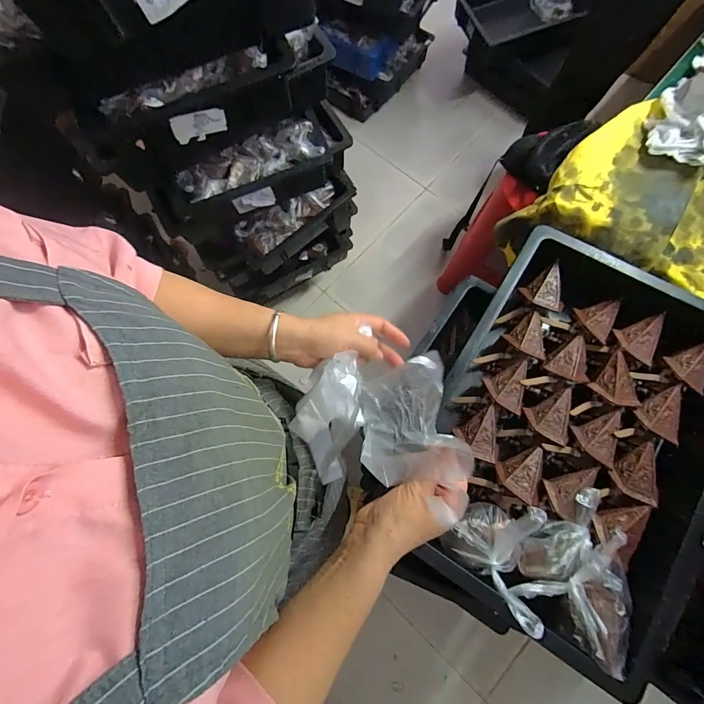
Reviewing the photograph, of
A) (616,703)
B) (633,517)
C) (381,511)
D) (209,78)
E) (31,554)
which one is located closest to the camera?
(31,554)

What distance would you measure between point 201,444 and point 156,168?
60.1cm

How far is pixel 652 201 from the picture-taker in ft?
1.88

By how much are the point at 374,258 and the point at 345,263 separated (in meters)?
0.12

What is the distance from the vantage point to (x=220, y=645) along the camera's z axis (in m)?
0.18

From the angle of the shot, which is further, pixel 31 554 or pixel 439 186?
pixel 439 186

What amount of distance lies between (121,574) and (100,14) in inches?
20.58

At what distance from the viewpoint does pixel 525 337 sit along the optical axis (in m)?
0.50

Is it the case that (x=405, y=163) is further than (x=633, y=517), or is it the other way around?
(x=405, y=163)

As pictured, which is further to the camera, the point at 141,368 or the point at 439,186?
the point at 439,186

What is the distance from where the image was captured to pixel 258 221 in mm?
892

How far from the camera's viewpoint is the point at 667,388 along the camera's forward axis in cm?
47.9

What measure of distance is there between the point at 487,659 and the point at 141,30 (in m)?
1.44

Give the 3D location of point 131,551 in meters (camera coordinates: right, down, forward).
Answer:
(-0.103, 0.093, 0.172)

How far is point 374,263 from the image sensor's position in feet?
4.77

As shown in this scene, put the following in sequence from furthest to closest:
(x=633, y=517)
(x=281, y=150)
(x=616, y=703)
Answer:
(x=616, y=703) > (x=281, y=150) > (x=633, y=517)

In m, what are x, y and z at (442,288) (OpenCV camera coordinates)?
(0.327, -0.229, 1.327)

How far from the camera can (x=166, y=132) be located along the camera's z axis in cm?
55.1

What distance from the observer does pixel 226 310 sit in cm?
38.7

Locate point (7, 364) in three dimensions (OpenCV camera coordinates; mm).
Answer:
(-152, 6, 162)

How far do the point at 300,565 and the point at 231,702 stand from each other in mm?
155

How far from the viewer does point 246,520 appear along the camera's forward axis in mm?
213

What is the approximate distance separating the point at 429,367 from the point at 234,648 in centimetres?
24.3
